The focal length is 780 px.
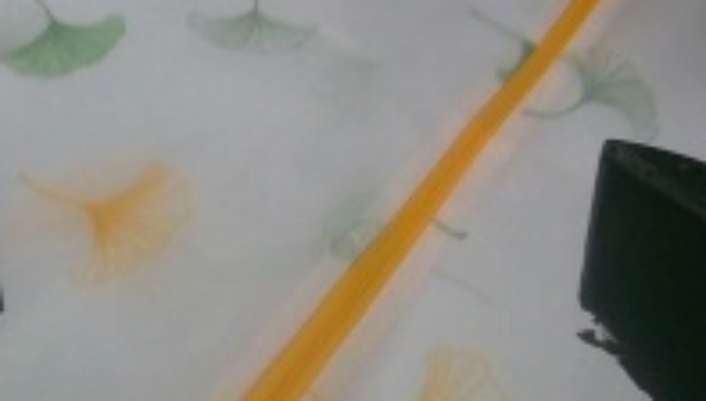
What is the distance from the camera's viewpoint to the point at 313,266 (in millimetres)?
260

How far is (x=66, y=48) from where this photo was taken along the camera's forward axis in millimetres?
303

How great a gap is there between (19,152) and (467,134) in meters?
0.171

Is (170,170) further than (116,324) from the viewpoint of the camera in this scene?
Yes

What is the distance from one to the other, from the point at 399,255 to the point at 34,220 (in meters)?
0.123

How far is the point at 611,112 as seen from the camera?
34.0 centimetres

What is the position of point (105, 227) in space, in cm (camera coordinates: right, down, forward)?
(-8.2, 0.9, 25.2)

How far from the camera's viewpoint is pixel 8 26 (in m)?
0.304

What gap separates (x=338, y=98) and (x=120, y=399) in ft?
0.495

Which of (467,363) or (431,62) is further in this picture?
(431,62)

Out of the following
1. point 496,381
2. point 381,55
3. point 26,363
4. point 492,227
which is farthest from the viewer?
point 381,55

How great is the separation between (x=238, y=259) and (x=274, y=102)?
7.8 centimetres

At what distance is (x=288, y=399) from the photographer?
230 millimetres

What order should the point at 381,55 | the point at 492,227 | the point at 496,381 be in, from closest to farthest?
the point at 496,381, the point at 492,227, the point at 381,55

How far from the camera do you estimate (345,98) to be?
316mm

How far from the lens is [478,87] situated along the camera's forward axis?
0.336m

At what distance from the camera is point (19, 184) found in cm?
25.5

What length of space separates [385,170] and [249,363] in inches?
3.73

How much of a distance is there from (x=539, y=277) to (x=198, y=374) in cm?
12.0

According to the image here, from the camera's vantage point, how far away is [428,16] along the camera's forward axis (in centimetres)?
36.3

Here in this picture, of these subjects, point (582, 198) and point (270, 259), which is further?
point (582, 198)

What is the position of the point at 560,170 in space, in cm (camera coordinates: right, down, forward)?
(7.7, -1.2, 31.3)

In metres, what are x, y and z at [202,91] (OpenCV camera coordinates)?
(-0.060, -0.043, 0.302)
